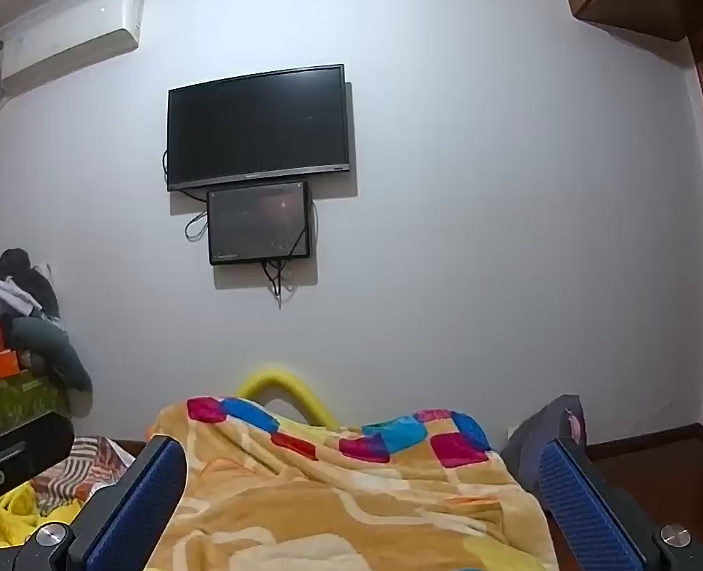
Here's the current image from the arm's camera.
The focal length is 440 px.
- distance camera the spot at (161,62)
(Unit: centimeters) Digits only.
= 165.0
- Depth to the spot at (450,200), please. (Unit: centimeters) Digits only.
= 163.9
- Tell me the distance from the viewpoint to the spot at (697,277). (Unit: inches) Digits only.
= 63.6
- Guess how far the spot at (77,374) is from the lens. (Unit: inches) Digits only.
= 65.4
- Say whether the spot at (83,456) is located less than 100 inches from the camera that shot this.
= yes
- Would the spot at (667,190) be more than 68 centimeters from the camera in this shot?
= yes
